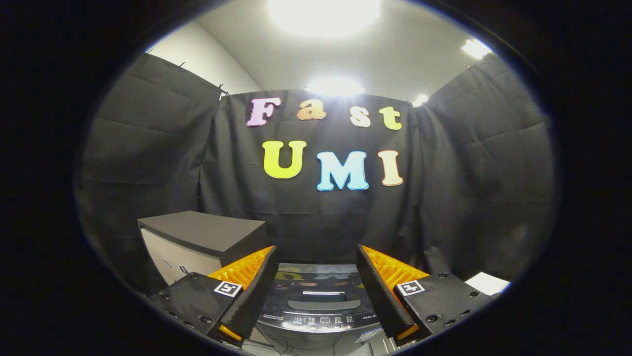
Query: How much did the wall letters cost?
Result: Can't tell from the photo
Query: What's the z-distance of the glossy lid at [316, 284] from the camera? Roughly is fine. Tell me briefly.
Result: 18 inches, roughly.
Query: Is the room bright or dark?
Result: Bright
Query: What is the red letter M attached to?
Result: The letter M is blue, not red, and it is on a black curtain.
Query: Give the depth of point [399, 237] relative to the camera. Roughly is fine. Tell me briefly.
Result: Depth: 41 inches.
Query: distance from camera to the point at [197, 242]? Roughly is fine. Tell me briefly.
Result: Estimated at 10 inches.
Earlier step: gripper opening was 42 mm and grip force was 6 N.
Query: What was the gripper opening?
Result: It was 42 mm
